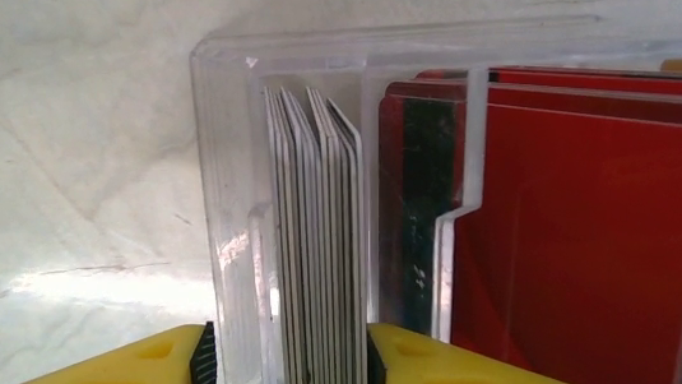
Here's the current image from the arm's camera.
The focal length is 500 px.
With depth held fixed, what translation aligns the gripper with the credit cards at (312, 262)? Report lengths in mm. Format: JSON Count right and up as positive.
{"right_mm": 5, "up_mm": 23}

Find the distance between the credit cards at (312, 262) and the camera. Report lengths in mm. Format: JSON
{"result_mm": 79}

